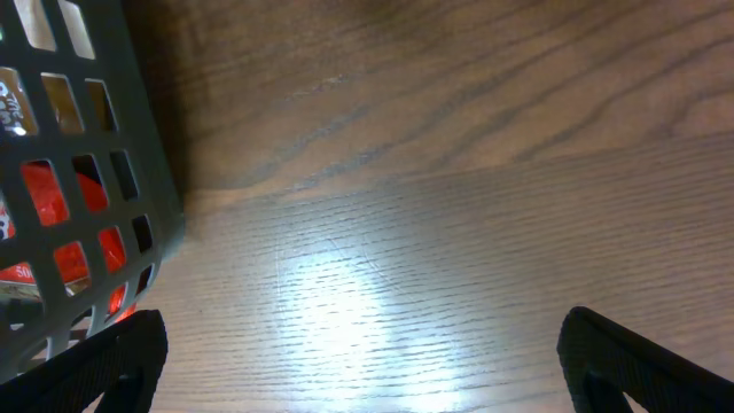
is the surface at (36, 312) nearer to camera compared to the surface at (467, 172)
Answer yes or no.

Yes

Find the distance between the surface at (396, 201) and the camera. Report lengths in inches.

Approx. 8.8 in

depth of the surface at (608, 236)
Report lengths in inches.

Approx. 8.2 in

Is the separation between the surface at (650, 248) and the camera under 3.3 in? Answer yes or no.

No

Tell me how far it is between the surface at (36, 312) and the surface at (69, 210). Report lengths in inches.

Approx. 1.6 in

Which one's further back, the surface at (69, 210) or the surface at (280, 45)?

The surface at (280, 45)

